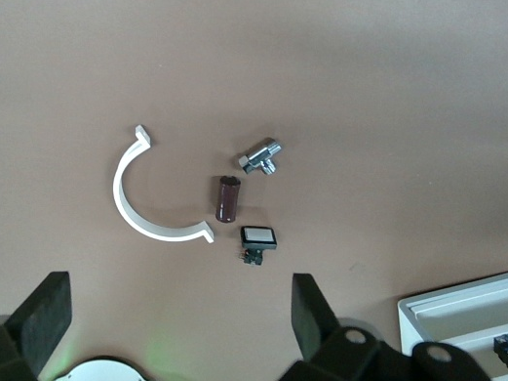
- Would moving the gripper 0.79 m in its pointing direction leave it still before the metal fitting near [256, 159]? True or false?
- False
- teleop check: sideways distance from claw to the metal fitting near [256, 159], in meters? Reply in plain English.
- The left/right gap between the gripper fingers and the metal fitting near [256, 159] measures 0.079 m to the right.
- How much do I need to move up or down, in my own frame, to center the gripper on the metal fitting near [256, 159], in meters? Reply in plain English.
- Viewed through the wrist-mounted camera, the metal fitting near [256, 159] is displaced vertically from the gripper's boresight by 0.021 m up.
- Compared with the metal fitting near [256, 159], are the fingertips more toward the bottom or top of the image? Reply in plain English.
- The fingertips are nearer the bottom of the image than the metal fitting near [256, 159].
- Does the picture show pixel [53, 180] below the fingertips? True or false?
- False.
